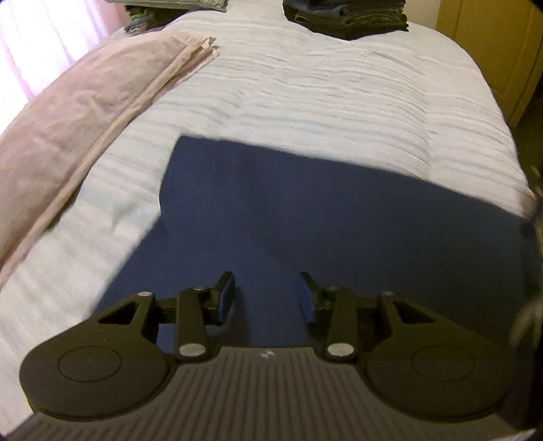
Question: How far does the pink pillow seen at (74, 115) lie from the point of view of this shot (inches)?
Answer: The depth is 9.7 in.

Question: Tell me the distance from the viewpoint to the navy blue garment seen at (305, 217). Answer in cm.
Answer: About 20.7 cm.

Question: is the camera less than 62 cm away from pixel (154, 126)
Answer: Yes.

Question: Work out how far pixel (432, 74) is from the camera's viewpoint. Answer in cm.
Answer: The depth is 34.1 cm.

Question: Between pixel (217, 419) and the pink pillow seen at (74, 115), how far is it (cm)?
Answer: Around 39.0 cm, point to point.

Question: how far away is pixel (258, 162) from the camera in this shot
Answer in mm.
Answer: About 241 mm.

